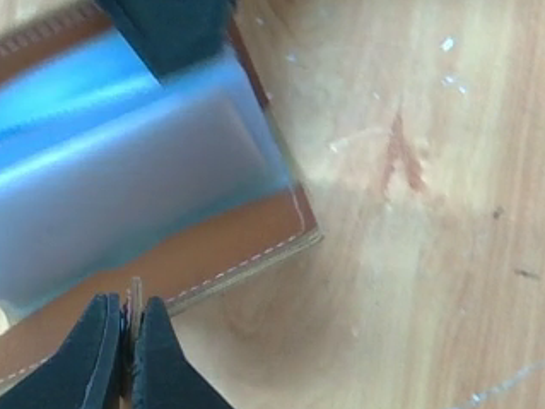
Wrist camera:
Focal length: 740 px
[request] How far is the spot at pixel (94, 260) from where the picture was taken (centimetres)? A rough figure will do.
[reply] 18 cm
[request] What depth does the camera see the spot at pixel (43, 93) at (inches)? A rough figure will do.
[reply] 6 in
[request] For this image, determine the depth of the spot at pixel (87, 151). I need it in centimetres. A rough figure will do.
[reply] 16 cm
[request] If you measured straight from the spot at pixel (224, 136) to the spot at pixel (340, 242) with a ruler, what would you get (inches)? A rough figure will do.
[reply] 3 in
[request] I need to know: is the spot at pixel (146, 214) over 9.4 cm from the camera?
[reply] yes
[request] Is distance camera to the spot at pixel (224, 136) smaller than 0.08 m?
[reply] no
